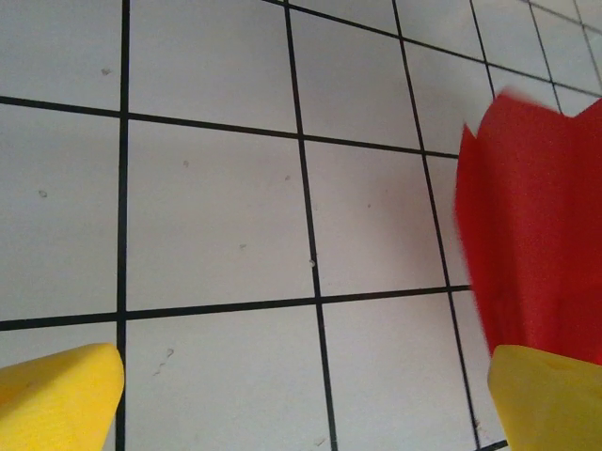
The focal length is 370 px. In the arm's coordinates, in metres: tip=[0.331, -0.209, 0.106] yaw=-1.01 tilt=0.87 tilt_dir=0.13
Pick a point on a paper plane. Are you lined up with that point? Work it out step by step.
Paper plane: pixel (532, 244)
Spot straight below the gripper: (213, 355)
Offset right in the picture ≈ 0.134 m
Offset up in the picture ≈ 0.052 m
Picture right, in the arm's axes = (cos(yaw), sin(yaw)) = (cos(-1.01), sin(-1.01)) = (0.532, -0.847)
Picture up, in the arm's axes = (-sin(yaw), cos(yaw)) = (0.847, 0.532)
Move = offset right * picture right + offset up * picture up = 0.134 * (0.532, -0.847) + 0.052 * (0.847, 0.532) = (0.115, -0.086) m
Target = tip + move = (0.331, -0.209) + (0.115, -0.086) = (0.446, -0.295) m
Distance to move = sqrt(0.115^2 + (-0.086)^2) = 0.144 m
Lined up (within 0.02 m)? 0.144 >= 0.02, so no
